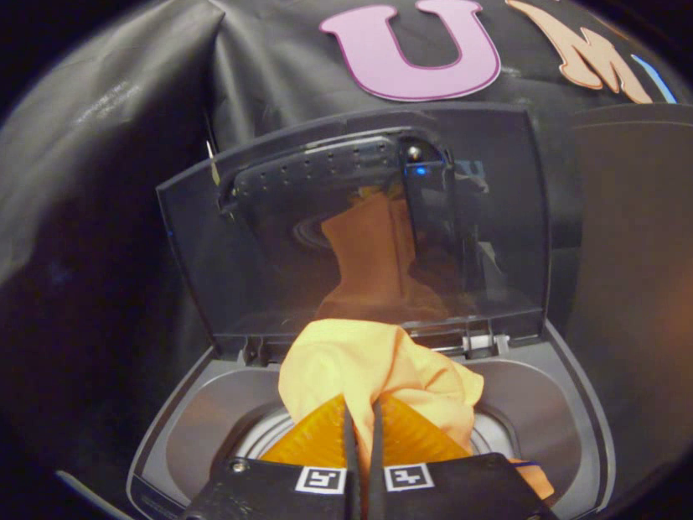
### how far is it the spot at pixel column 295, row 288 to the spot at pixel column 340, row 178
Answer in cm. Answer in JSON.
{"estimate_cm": 12.3}

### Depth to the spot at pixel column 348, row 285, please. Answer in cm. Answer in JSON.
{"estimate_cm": 24.5}

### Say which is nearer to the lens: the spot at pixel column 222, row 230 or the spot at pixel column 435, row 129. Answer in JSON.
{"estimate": "spot at pixel column 435, row 129"}

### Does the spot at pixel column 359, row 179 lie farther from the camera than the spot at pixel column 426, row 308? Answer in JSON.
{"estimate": false}

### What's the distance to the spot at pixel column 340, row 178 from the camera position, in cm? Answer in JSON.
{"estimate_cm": 20.4}

